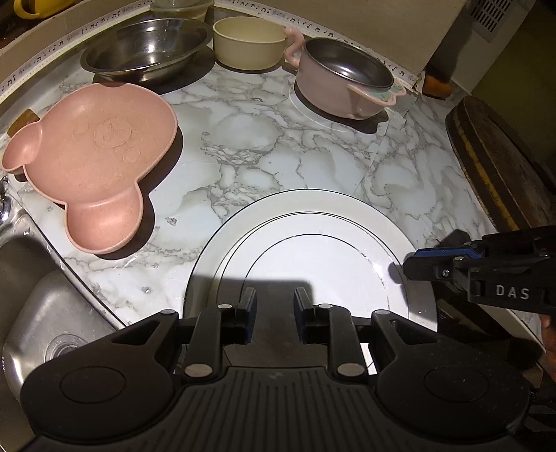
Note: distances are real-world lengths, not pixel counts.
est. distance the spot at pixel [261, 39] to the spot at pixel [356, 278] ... 39cm
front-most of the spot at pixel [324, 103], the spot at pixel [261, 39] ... The spot at pixel [324, 103]
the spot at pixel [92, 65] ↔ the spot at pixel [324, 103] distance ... 32cm
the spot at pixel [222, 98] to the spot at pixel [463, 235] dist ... 36cm
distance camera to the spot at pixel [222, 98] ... 29cm
